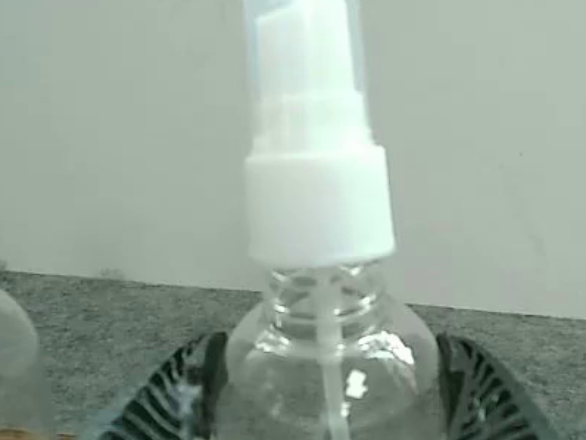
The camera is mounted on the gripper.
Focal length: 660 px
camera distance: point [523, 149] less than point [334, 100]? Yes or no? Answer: No.
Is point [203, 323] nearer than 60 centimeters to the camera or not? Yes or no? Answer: Yes.
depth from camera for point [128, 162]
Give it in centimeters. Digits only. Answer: 32.5
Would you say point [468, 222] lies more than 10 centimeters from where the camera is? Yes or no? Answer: Yes.
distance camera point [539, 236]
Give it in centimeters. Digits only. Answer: 28.7
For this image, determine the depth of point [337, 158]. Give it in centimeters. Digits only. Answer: 9.1
